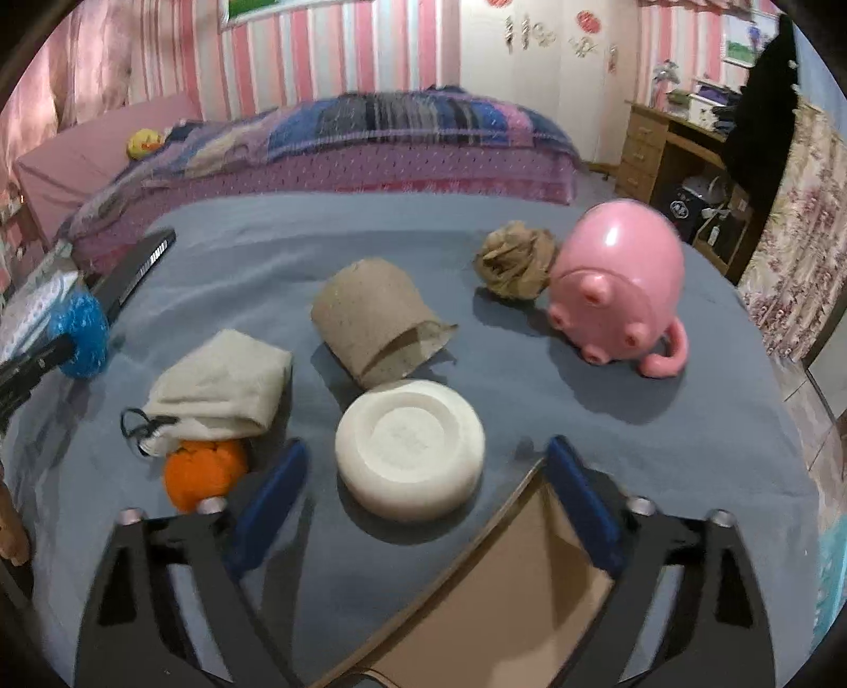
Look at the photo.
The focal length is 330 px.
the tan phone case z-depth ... 3.2 inches
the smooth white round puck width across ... 2.3 inches
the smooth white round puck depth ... 4.6 inches
